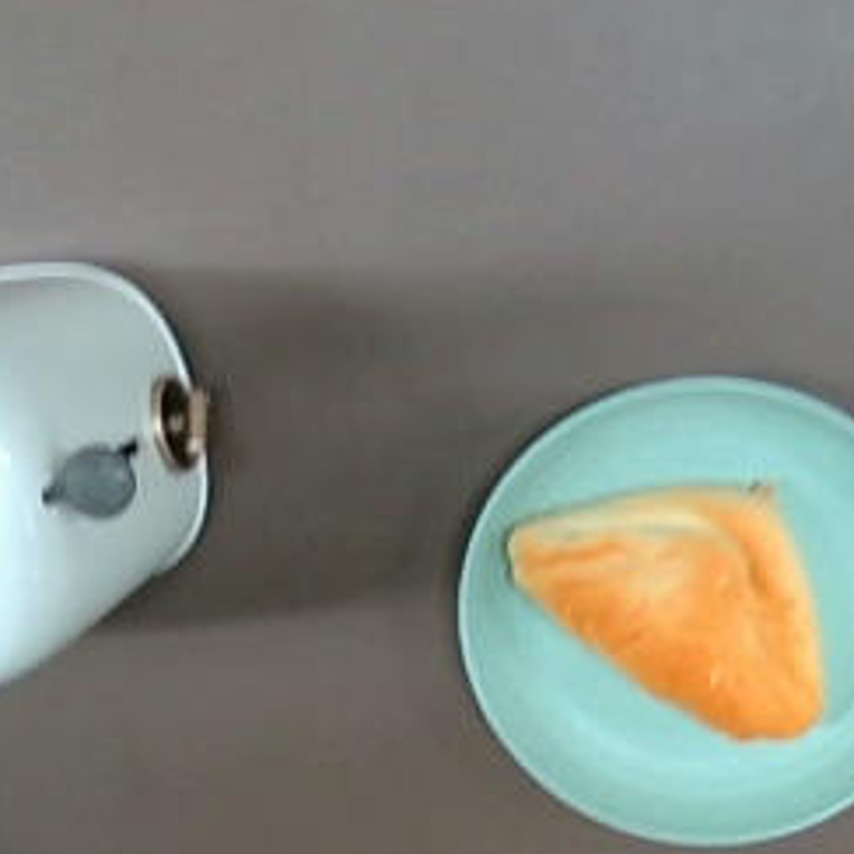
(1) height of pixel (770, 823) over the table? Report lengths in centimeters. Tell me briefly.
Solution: Its height is 1.8 cm.
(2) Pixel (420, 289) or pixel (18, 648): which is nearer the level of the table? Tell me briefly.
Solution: Pixel (420, 289) is lower.
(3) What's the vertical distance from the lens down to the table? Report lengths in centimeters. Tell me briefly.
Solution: It's 54.3 cm up.
